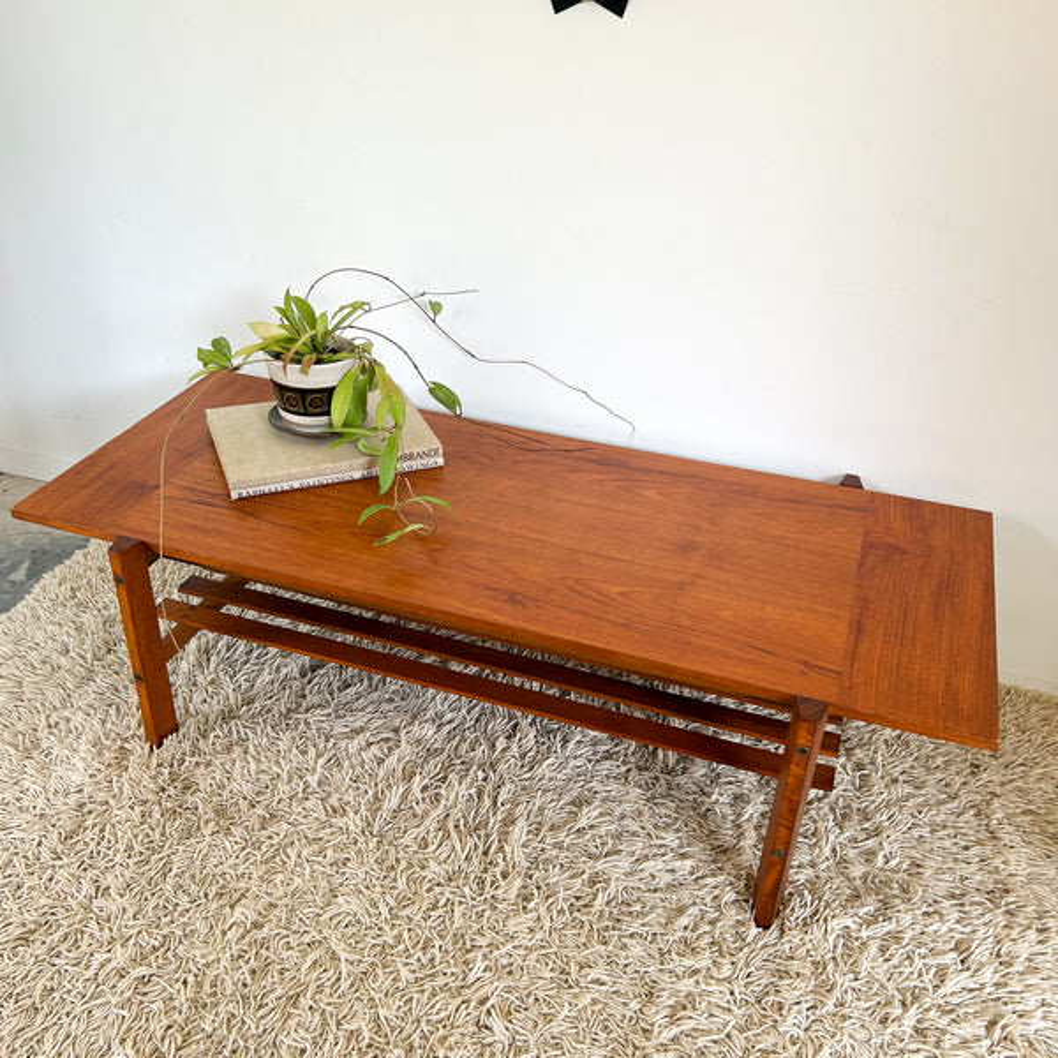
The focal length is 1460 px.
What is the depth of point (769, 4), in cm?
197.0
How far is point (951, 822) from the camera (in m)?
2.092
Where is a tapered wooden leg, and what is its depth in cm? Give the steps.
Position in the image: (789, 806)
Endpoints: (760, 924), (812, 699)
Size in pixels = √((812 − 760)² + (924 − 699)²) = 231 px
Actual size ≈ 29.4 cm
Depth = focal length × actual size / size in pixels = 1460 × 29.4 / 231 = 185.8 cm
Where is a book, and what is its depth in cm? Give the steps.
Position in the image: (300, 454)
Endpoints: (217, 450), (443, 455)
Size in pixels = √((443 − 217)² + (455 − 450)²) = 226 px
Actual size ≈ 33.1 cm
Depth = focal length × actual size / size in pixels = 1460 × 33.1 / 226 = 213.8 cm
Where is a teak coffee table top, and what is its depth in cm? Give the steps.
Position in the image: (570, 595)
Endpoints: (20, 510), (993, 651)
Size in pixels = √((993 − 20)² + (651 − 510)²) = 983 px
Actual size ≈ 135.7 cm
Depth = focal length × actual size / size in pixels = 1460 × 135.7 / 983 = 201.5 cm
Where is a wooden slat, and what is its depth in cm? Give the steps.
Position in the image: (489, 692)
Endpoints: (166, 607), (833, 782)
Size in pixels = √((833 − 166)² + (782 − 607)²) = 690 px
Actual size ≈ 98.2 cm
Depth = focal length × actual size / size in pixels = 1460 × 98.2 / 690 = 207.8 cm
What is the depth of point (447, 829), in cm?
204.4
